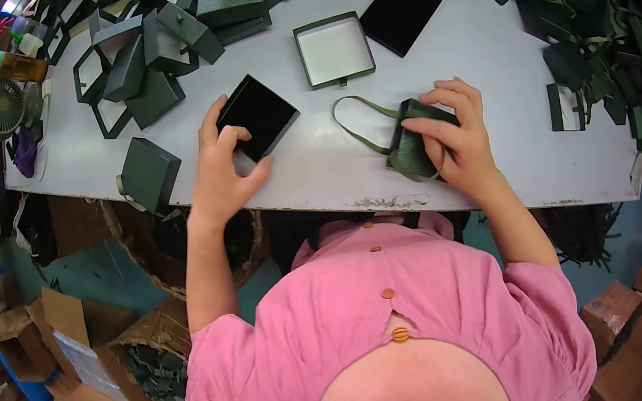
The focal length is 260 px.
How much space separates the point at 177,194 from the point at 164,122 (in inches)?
4.73

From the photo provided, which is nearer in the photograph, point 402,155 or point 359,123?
point 402,155

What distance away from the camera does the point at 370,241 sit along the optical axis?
0.328 metres

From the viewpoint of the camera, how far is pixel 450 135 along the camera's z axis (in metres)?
0.240

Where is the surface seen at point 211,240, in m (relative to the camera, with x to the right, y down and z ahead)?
(-0.146, 0.055, 0.323)

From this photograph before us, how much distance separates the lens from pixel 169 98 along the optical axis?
1.026ft

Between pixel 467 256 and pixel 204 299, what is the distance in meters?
0.352

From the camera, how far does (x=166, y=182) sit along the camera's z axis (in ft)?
1.161

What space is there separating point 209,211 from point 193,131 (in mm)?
135

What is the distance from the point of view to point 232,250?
98.7 centimetres

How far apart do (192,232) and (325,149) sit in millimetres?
215

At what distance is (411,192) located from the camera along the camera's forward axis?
1.182 feet

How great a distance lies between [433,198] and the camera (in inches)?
14.15

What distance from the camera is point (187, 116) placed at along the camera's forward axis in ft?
1.146

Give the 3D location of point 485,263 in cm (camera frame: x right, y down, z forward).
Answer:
(17.9, 7.2, 23.9)

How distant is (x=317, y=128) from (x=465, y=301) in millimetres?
279

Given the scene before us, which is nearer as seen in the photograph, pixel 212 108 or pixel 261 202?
pixel 212 108

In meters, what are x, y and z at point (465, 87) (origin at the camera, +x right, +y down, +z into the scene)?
(0.162, -0.124, 0.239)

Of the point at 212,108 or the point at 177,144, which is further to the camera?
the point at 177,144

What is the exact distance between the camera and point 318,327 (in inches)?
8.56

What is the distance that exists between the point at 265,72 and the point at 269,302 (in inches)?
11.92
